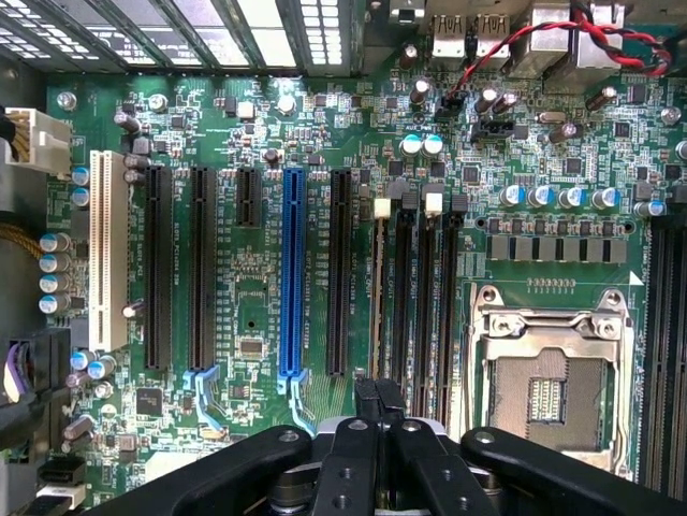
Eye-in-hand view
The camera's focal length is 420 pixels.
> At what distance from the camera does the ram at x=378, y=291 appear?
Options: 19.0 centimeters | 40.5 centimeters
19.0 centimeters
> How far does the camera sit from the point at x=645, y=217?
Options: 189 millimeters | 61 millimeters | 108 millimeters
189 millimeters
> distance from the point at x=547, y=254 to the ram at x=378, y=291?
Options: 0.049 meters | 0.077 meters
0.077 meters
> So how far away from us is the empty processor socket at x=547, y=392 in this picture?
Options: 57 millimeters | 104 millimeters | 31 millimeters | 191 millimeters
191 millimeters
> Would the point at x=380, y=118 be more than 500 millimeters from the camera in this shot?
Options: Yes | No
No
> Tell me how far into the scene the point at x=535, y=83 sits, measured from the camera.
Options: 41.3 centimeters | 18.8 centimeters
18.8 centimeters
